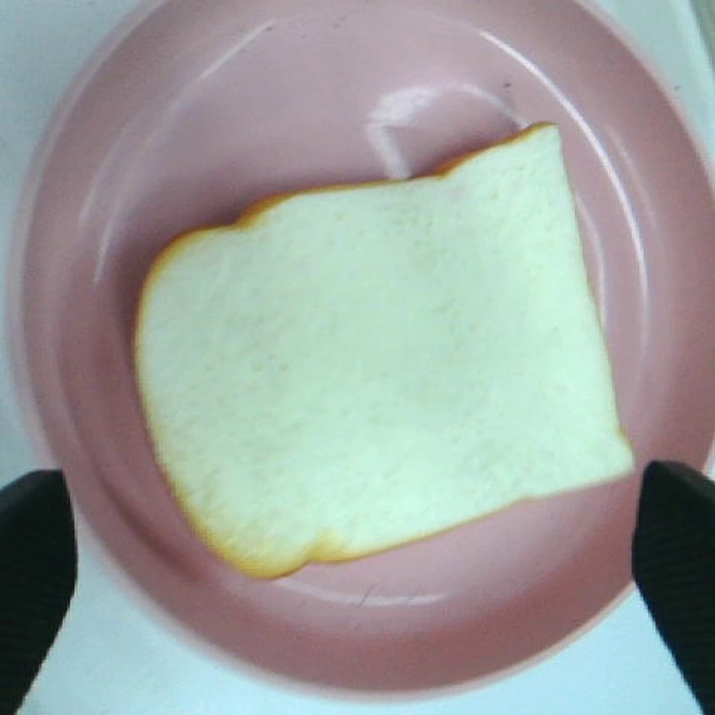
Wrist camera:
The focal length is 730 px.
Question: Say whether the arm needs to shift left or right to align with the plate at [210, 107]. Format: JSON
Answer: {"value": "left"}

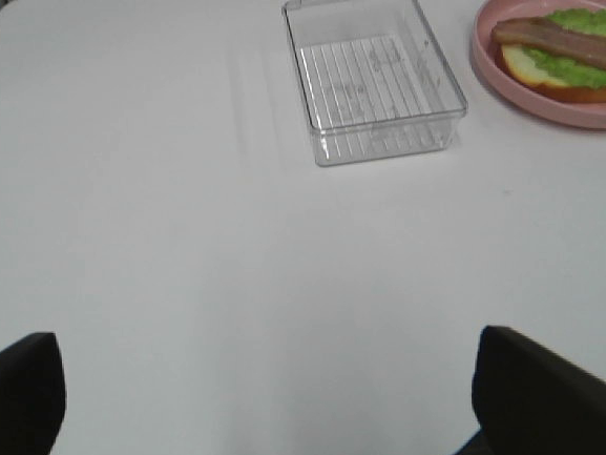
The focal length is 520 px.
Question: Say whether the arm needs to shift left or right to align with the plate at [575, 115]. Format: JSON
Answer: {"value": "right"}

